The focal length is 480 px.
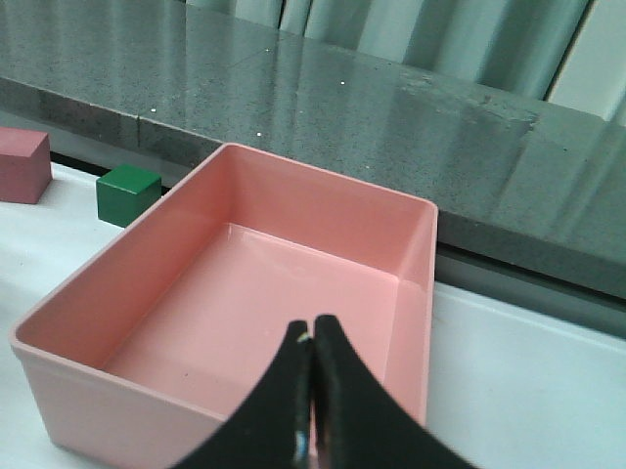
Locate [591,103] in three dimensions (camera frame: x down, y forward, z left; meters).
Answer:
(-0.251, 1.015, -0.587)

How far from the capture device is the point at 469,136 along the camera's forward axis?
739 millimetres

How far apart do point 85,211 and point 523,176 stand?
54.7cm

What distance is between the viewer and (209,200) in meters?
0.501

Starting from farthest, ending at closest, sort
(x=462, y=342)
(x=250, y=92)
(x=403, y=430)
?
(x=250, y=92)
(x=462, y=342)
(x=403, y=430)

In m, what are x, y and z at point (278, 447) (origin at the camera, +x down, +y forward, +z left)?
(0.030, 0.065, 0.004)

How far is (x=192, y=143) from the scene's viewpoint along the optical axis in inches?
21.37

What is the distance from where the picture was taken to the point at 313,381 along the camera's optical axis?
90 mm

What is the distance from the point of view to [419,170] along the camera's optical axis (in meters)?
0.591

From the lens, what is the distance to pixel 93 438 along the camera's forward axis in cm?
30.1

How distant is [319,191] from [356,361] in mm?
432

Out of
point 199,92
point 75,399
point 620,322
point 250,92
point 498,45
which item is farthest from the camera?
point 498,45

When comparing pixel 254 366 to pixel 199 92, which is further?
pixel 199 92

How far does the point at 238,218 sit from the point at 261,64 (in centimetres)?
36.5

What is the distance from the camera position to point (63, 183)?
57.2 cm

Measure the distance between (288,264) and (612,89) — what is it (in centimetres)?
85.2

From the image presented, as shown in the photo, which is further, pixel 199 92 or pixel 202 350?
pixel 199 92

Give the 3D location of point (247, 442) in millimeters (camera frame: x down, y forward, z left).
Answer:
(30, 67, 9)

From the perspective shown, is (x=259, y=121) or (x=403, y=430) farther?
(x=259, y=121)

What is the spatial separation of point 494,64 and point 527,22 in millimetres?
99

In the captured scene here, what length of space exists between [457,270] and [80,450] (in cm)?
40.8

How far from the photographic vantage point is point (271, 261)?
52.3cm

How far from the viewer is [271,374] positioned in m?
0.086
